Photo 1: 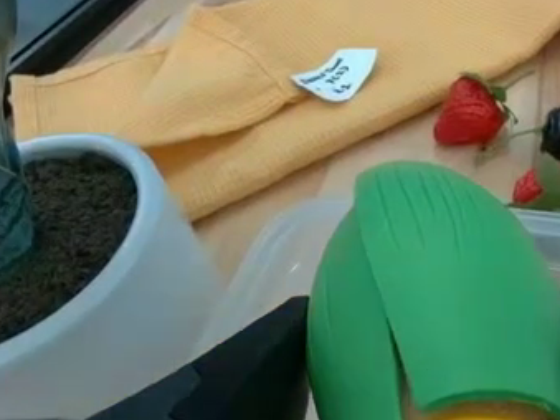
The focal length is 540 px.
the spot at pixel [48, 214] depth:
18cm
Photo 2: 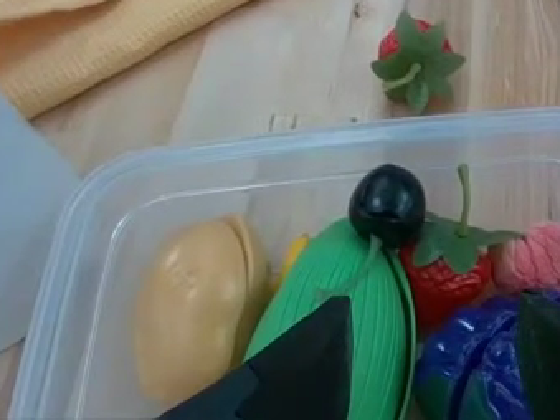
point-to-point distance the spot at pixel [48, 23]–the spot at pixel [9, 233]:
14cm
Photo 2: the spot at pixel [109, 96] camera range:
27cm
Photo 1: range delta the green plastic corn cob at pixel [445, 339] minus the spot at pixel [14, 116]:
-28cm
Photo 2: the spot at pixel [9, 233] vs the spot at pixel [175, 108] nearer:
the spot at pixel [9, 233]
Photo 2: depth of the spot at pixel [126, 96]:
27cm
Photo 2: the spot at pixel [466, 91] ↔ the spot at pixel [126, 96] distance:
16cm
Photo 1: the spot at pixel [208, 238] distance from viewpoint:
26cm
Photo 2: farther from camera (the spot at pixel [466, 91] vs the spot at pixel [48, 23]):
the spot at pixel [48, 23]
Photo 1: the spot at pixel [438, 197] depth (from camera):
9cm
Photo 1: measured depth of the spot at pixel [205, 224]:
26cm
